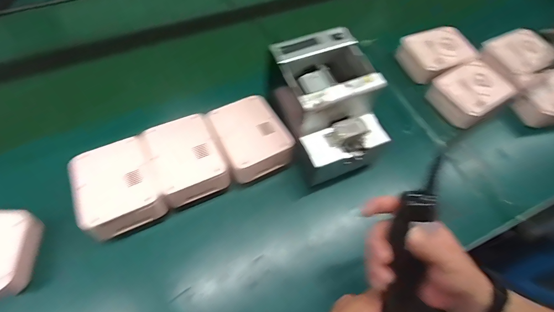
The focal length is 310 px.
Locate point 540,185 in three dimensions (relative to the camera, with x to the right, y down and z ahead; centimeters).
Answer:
(48.5, 5.3, 57.3)

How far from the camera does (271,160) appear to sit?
471 mm

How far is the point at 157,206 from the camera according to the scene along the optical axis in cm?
43.5

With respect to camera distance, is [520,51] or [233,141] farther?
[520,51]

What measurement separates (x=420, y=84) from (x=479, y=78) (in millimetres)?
101

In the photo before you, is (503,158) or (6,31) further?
(6,31)

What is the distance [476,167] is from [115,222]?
0.575 m

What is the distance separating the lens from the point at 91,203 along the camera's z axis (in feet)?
1.334

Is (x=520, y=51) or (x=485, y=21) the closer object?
(x=520, y=51)

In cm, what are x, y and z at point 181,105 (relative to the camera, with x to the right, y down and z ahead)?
(-19.0, -10.1, 61.9)

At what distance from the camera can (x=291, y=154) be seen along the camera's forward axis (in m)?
0.498

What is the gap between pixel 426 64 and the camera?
0.606 metres

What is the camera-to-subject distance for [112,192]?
1.374ft

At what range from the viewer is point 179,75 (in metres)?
0.600

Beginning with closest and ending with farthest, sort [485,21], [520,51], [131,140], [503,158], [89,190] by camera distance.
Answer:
1. [89,190]
2. [131,140]
3. [503,158]
4. [520,51]
5. [485,21]

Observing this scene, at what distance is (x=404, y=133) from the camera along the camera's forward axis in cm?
56.4

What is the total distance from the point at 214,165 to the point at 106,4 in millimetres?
582

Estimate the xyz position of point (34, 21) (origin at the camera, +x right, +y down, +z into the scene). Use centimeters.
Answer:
(-55.4, -30.6, 70.9)

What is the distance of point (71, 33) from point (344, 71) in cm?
68.5

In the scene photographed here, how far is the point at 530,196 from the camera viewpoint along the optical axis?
537mm

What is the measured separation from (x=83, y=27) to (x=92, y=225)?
23.35 inches

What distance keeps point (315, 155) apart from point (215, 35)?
0.993 feet

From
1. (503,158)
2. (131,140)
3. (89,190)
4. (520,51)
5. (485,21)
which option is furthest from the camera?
(485,21)
